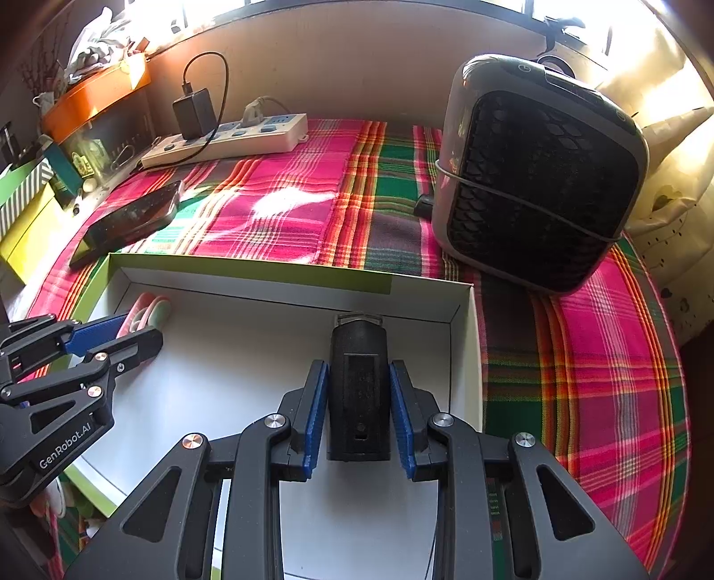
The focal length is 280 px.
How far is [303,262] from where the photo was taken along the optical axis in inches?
6.87

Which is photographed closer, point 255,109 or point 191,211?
point 191,211

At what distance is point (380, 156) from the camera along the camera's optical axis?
0.862 feet

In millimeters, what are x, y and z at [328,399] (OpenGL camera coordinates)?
(-11, -42, -109)

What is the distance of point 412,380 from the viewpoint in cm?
12.8

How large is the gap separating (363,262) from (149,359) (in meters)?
0.152

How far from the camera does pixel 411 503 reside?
0.095 m

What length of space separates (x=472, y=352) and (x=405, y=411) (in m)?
0.041

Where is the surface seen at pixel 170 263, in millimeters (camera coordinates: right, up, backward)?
(-111, 22, -138)

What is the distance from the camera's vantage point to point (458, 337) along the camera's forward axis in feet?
0.407

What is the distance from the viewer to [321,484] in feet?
0.332

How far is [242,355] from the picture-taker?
0.446ft

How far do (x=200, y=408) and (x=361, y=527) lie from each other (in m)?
0.099

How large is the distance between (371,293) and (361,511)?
10.3 cm

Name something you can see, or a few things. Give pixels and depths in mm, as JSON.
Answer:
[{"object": "grey heater", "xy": [540, 174], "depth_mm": 98}, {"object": "pink clip", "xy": [143, 312], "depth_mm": 135}]

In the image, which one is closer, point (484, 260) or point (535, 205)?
point (535, 205)

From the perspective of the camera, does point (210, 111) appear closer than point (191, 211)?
No

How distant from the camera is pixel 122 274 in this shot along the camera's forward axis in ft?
0.511
